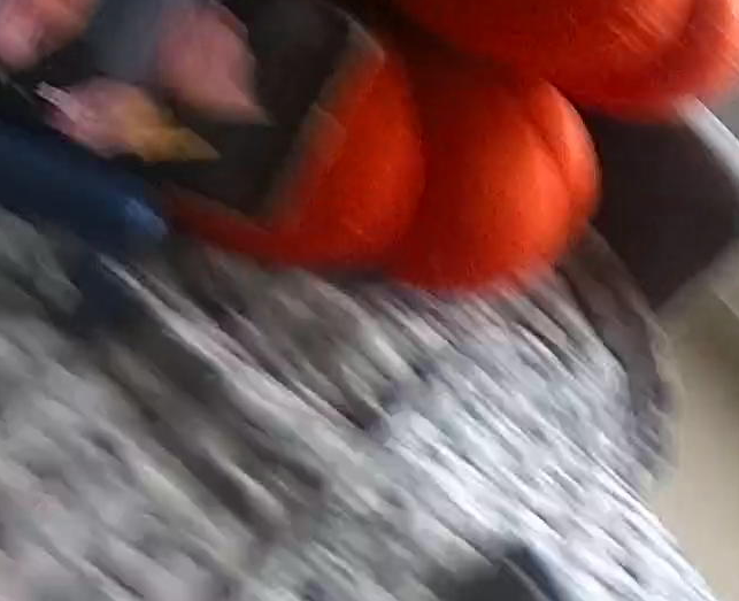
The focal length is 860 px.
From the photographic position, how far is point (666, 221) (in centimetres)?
57.0

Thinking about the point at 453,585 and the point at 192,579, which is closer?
the point at 192,579

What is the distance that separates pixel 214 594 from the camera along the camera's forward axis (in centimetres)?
24.3

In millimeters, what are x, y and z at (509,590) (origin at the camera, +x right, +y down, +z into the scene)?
(47, 99, 280)

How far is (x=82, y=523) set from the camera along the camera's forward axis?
0.777 feet

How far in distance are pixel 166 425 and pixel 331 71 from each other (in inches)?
5.14

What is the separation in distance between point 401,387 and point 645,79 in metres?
0.191

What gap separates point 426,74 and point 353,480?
8.02 inches

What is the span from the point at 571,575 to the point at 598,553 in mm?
35

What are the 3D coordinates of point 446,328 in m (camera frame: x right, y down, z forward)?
(0.037, 0.013, 0.415)

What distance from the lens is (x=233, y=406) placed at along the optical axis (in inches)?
11.47

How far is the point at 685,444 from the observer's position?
154.1 cm

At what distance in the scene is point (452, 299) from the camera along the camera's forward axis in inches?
16.80

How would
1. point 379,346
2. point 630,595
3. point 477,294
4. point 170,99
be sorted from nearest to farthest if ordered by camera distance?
point 170,99 → point 630,595 → point 379,346 → point 477,294

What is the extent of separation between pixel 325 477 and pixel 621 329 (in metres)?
0.354

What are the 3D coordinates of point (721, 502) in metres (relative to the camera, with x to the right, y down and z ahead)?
(0.650, 0.364, 1.465)

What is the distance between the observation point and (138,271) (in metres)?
0.333

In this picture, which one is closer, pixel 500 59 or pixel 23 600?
pixel 23 600

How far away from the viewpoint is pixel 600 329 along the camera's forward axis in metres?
0.578

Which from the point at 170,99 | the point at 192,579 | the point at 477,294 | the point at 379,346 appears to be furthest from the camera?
the point at 477,294

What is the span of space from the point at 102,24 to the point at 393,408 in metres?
0.188

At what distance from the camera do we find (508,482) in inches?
14.37

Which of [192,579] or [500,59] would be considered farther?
[500,59]
